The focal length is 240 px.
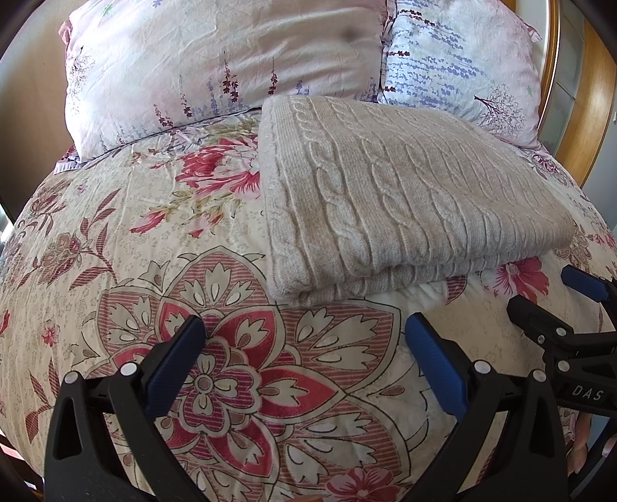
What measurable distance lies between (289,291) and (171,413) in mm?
85

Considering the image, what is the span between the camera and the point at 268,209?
0.377 ft

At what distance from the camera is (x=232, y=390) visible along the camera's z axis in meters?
0.092

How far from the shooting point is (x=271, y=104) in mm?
179

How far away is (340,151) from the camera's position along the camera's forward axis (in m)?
0.117

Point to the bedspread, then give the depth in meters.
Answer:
[122,246], 0.148 meters

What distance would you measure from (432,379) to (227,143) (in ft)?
0.873

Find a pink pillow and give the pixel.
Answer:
(224, 61)

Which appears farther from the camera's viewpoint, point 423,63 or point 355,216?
point 423,63

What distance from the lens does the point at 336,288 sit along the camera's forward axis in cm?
11.3

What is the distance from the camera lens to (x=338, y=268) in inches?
3.87

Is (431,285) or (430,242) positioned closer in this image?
(430,242)

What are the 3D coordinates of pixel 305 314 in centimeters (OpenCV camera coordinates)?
(-0.1, 3.1, 11.8)

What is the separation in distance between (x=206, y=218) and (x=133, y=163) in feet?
0.573

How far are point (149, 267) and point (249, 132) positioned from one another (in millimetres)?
190

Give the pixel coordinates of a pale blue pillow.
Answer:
(460, 57)

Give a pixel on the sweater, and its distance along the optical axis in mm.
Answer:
[389, 198], 112 mm

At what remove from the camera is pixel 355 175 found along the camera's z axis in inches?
4.48

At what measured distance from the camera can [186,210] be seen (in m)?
0.166

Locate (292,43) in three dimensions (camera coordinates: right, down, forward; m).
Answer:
(-0.019, -0.261, 0.220)

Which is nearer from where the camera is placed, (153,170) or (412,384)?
(412,384)
